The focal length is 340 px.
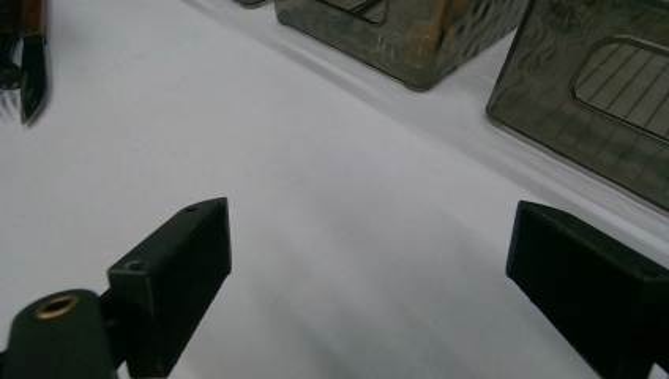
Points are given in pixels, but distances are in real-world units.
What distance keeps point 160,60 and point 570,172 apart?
0.27 metres

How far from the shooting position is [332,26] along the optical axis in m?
0.24

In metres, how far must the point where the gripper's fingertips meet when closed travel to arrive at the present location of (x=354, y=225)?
0.05

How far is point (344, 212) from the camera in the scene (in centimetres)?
16.1

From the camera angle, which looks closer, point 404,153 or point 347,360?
point 347,360

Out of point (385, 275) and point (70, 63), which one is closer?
point (385, 275)

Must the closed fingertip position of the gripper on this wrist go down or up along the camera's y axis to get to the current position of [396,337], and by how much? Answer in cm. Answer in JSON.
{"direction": "down", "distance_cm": 4.8}

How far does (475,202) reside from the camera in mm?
162

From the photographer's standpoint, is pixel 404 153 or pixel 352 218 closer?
pixel 352 218

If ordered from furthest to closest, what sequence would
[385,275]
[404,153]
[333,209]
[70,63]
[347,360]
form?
[70,63] > [404,153] > [333,209] > [385,275] > [347,360]

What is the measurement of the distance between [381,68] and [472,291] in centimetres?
15.3

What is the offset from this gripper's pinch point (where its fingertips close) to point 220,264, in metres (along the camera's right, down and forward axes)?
(-0.038, 0.012, -0.026)

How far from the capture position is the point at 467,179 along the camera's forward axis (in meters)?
0.17

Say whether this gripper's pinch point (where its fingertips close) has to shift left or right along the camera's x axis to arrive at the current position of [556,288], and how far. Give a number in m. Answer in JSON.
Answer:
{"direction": "right", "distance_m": 0.043}

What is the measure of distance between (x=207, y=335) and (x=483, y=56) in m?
0.24

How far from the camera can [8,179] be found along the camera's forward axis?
0.592 feet

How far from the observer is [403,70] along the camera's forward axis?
0.702ft

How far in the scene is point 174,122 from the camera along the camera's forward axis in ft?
0.67

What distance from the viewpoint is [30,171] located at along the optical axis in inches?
7.24

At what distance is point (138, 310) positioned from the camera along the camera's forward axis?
59 millimetres

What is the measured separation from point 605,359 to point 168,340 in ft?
0.28

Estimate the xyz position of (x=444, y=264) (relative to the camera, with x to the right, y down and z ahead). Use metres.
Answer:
(0.046, 0.031, 0.143)

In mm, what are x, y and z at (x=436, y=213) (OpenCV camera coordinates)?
(47, 11, 159)

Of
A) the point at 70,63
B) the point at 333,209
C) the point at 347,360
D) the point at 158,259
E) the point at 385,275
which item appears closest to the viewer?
the point at 158,259

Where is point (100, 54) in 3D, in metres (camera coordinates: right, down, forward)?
(-0.177, -0.102, 0.258)

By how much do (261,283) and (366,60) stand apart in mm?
163
